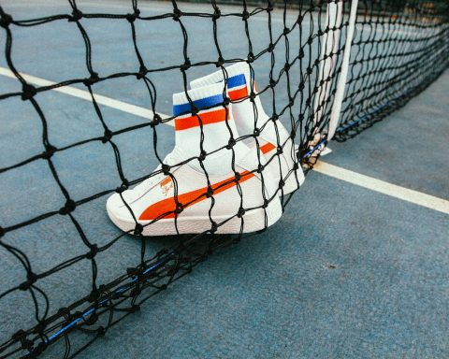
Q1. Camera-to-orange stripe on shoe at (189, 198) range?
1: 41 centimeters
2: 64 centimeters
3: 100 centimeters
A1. 3

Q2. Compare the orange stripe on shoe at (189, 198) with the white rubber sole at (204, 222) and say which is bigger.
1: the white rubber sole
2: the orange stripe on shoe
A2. 1

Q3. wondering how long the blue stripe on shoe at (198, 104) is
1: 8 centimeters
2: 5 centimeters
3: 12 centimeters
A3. 1

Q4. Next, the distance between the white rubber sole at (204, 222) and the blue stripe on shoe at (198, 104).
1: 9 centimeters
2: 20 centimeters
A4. 2

